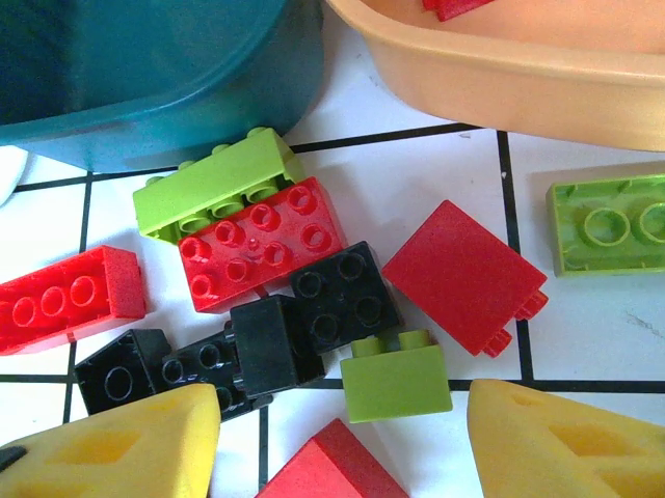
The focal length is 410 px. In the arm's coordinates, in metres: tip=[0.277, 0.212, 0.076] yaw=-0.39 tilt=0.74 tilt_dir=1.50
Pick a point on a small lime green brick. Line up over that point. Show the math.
Small lime green brick: pixel (393, 384)
Spot straight below the gripper: (371, 390)
Error right in the image ≈ 0.006 m
Error up in the image ≈ 0.001 m
Image right, in the arm's axes = (cos(yaw), sin(yaw)) = (cos(-0.39), sin(-0.39)) = (0.925, -0.380)
Image up, in the arm's axes = (-sin(yaw), cos(yaw)) = (0.380, 0.925)
Move = error right × image right + error up × image up = 0.006 × (0.925, -0.380) + 0.001 × (0.380, 0.925) = (0.006, -0.001) m
Goal = tip + move = (0.277, 0.212) + (0.006, -0.001) = (0.283, 0.211) m
Distance to move = √(0.006² + (-0.001)²) = 0.006 m
Already lined up (within 0.02 m)? 0.006 < 0.02, so yes
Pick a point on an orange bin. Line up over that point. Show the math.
Orange bin: pixel (568, 70)
Spot straight below the gripper: (371, 390)
Error right in the image ≈ 0.056 m
Error up in the image ≈ 0.074 m
Image right, in the arm's axes = (cos(yaw), sin(yaw)) = (cos(-0.39), sin(-0.39)) = (0.925, -0.380)
Image up, in the arm's axes = (-sin(yaw), cos(yaw)) = (0.380, 0.925)
Move = error right × image right + error up × image up = 0.056 × (0.925, -0.380) + 0.074 × (0.380, 0.925) = (0.080, 0.047) m
Goal = tip + move = (0.277, 0.212) + (0.080, 0.047) = (0.357, 0.259) m
Distance to move = √(0.080² + 0.047²) = 0.093 m
Already lined up (within 0.02 m)? 0.093 ≥ 0.02, so no
